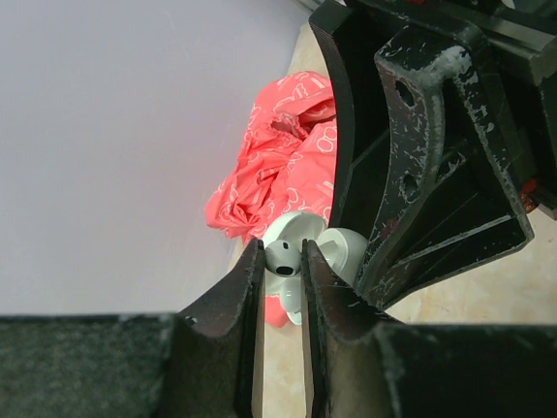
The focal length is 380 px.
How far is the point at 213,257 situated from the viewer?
2.431ft

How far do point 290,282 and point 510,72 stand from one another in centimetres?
10.9

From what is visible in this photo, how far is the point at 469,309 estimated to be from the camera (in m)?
0.331

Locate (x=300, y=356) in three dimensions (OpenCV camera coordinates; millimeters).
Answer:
(29, 191, 494)

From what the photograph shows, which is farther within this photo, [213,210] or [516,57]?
[213,210]

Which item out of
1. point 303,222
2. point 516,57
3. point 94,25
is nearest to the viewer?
point 516,57

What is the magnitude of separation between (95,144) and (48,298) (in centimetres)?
25.3

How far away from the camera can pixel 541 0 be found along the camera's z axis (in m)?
0.099

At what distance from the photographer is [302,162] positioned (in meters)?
0.488

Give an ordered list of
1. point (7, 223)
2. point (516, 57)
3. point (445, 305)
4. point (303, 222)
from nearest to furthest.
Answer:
point (516, 57) → point (303, 222) → point (445, 305) → point (7, 223)

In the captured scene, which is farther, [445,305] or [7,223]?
[7,223]

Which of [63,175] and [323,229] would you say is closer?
[323,229]

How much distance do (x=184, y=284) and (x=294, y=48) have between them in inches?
21.38

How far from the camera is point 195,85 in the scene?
699 millimetres

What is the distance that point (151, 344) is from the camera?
33 millimetres

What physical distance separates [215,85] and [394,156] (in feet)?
2.165

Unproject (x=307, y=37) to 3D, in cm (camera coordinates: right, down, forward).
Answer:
(6.1, -35.6, 77.6)

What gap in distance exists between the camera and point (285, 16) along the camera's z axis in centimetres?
79.6

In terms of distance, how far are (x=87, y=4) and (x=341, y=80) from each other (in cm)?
63.2

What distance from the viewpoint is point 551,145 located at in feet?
0.351

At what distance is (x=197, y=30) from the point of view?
69.6cm

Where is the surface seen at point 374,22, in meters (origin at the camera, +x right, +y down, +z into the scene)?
(0.030, -0.057, 0.115)

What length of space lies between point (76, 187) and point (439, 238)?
604mm
